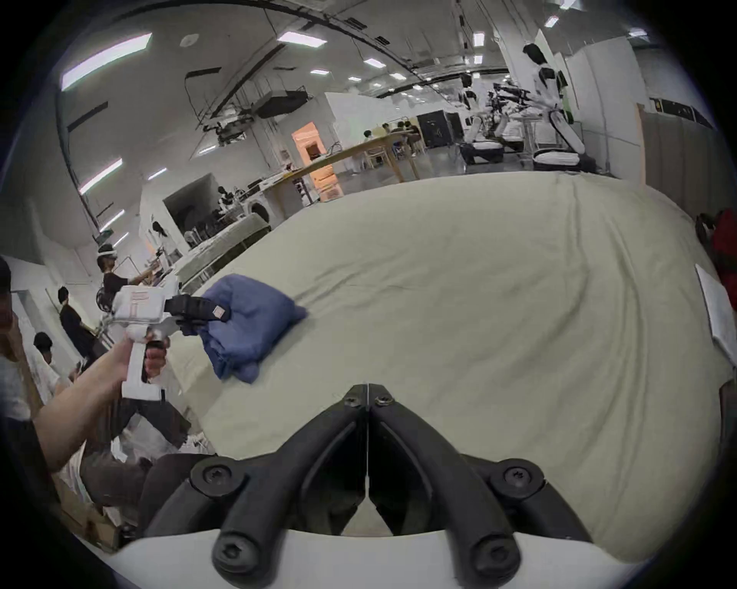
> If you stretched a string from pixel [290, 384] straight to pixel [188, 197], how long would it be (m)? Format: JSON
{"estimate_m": 7.88}
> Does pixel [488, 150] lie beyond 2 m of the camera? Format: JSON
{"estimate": true}
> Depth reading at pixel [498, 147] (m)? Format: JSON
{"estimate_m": 2.50}
